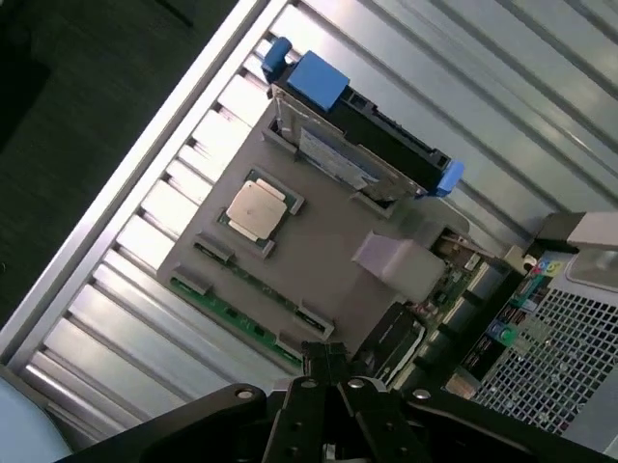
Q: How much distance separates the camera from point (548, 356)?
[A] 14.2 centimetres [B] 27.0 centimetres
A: B
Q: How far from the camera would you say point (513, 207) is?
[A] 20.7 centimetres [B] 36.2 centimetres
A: B
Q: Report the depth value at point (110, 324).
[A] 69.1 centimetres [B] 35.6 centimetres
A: B
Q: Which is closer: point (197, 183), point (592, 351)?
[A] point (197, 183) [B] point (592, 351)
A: B
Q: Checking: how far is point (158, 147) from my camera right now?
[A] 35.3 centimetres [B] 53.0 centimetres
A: A
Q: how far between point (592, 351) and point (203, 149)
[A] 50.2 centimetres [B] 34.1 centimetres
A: B
